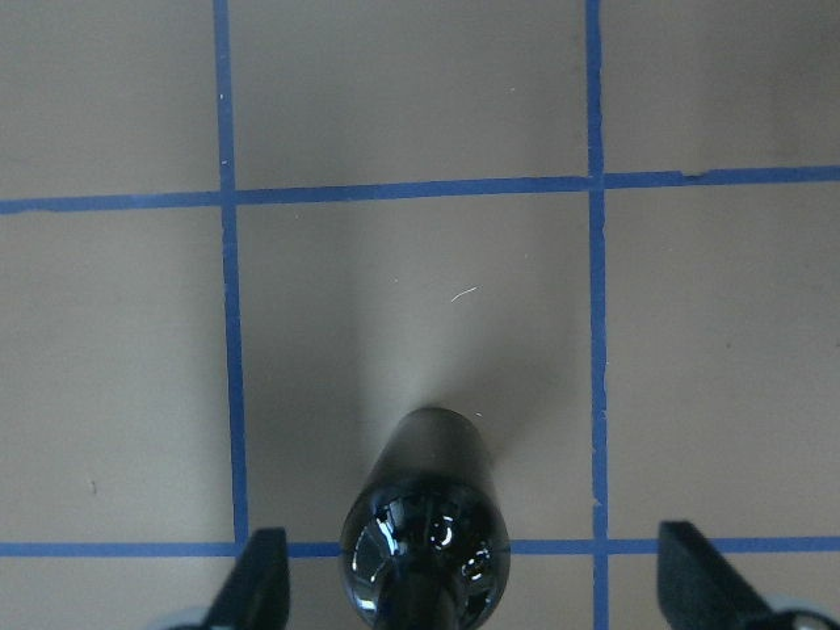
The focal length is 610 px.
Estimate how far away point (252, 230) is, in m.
0.402
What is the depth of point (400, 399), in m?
0.403
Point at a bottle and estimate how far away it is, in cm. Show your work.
Position in the image: (424, 537)
Edges: (347, 519), (502, 519)
Size in the image = 502 - 347 = 155 px
Actual size ≈ 6.4 cm
Depth = focal length * actual size / size in the image = 610 * 6.4 / 155 = 25.2 cm
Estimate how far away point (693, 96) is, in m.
0.384
